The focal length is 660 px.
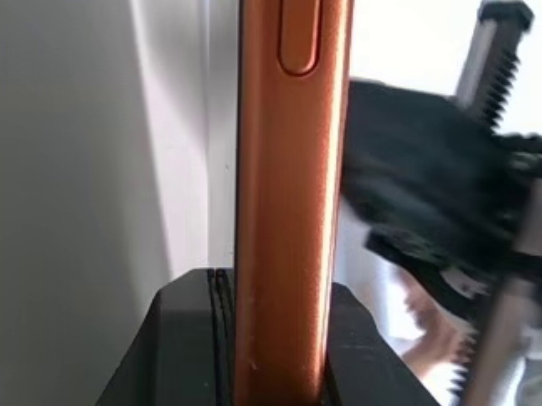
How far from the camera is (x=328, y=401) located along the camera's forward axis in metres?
0.068

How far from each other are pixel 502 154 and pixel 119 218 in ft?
0.308

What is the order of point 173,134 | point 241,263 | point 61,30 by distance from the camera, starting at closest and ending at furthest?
point 241,263, point 61,30, point 173,134

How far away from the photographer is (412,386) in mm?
72

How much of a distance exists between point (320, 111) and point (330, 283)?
0.055ft

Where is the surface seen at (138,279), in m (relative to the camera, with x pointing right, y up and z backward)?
(-0.033, -0.019, -0.159)

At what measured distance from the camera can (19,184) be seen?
113 mm

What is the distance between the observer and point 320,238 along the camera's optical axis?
64 millimetres

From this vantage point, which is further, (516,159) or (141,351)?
(516,159)

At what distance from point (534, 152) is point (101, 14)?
0.109m

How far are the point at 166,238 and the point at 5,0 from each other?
8.2 centimetres

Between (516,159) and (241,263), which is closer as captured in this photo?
(241,263)

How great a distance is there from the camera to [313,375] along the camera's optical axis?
0.066 meters

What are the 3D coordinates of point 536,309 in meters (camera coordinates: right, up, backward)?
(0.064, -0.026, -0.168)

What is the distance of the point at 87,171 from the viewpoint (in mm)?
138

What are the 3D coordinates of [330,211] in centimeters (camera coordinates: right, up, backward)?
(0.6, -0.1, -6.4)

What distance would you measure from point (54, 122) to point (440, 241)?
0.311ft

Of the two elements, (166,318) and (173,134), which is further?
(173,134)

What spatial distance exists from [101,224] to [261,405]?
86 mm

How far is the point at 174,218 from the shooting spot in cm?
18.5

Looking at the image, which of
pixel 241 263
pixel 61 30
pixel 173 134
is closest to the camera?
pixel 241 263

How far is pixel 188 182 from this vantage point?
197 millimetres

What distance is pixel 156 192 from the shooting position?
0.174 m
